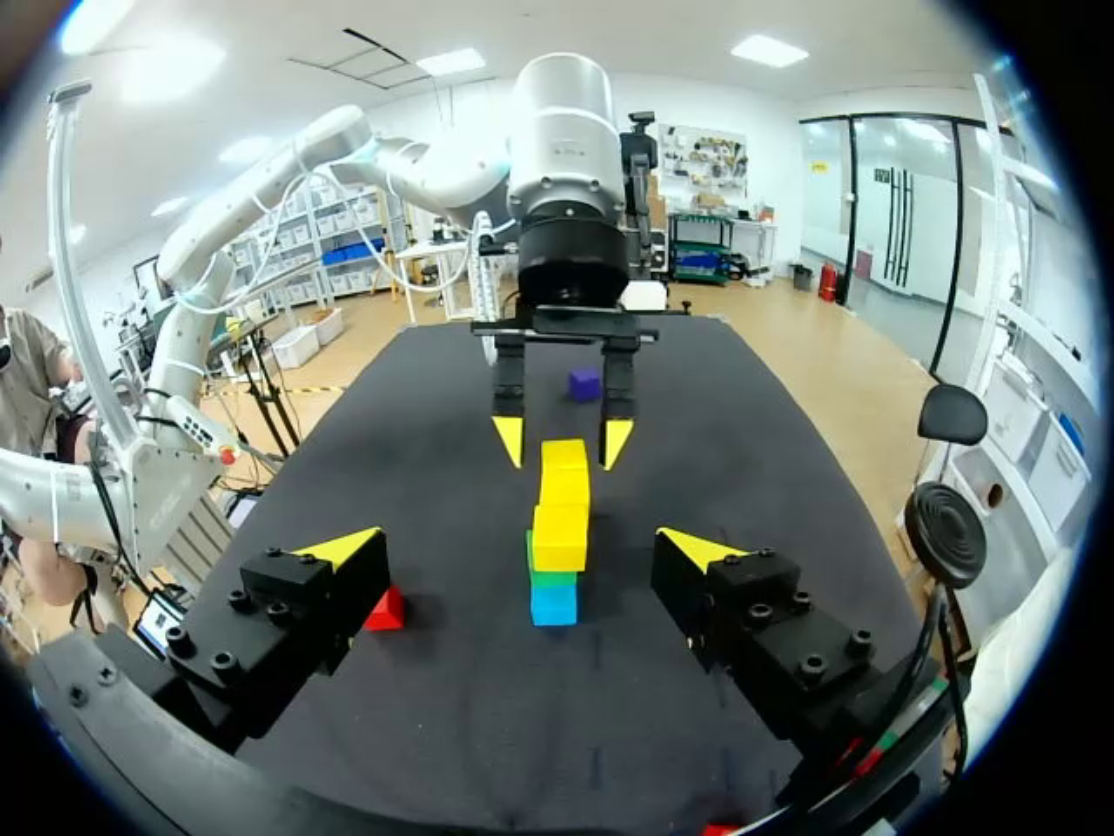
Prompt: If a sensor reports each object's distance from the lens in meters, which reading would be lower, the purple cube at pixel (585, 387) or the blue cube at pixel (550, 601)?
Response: the blue cube

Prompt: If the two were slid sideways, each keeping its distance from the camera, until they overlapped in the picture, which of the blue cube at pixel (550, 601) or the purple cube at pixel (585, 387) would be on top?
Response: the blue cube

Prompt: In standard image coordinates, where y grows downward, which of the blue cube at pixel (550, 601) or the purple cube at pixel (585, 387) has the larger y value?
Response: the blue cube

